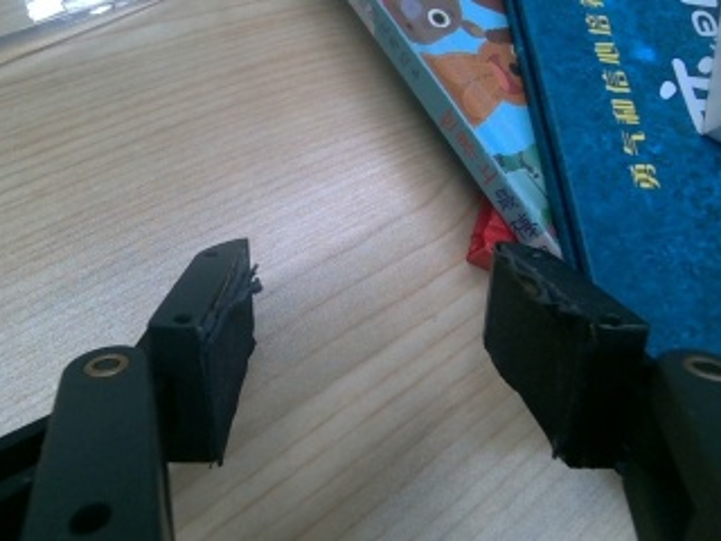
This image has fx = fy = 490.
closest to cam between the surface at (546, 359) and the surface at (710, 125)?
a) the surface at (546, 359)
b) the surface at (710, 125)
a)

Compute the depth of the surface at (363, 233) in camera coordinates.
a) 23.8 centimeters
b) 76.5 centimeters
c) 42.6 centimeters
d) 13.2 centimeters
d)

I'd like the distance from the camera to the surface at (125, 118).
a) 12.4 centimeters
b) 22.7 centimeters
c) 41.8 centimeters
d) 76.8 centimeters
a)

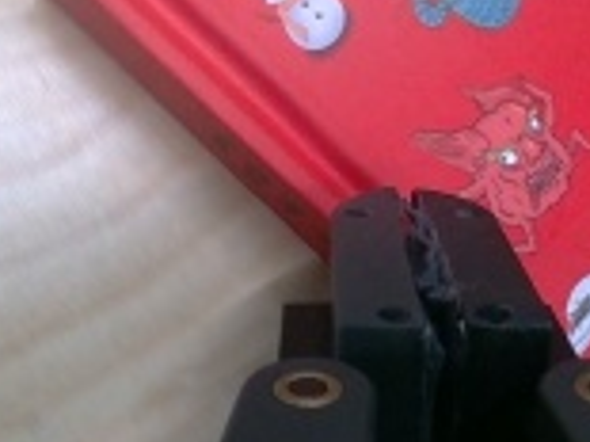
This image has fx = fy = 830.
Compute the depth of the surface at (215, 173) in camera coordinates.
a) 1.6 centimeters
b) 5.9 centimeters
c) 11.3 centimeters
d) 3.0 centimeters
c)

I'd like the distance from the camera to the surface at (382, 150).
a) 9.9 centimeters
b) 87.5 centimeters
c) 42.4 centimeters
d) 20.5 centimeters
a)

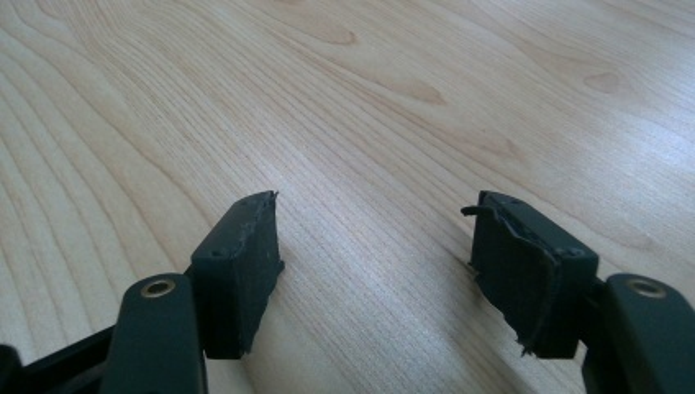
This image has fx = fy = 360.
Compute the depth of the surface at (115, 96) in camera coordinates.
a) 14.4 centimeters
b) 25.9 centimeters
a)

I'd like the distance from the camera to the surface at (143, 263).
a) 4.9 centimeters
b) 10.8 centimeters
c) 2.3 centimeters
b)

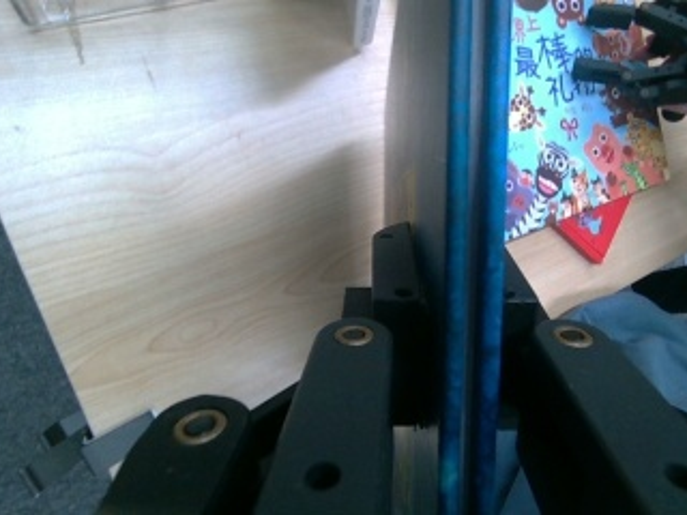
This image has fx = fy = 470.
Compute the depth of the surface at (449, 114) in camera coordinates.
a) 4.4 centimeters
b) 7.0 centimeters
b)

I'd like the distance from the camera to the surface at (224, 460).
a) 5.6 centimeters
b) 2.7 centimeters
a)

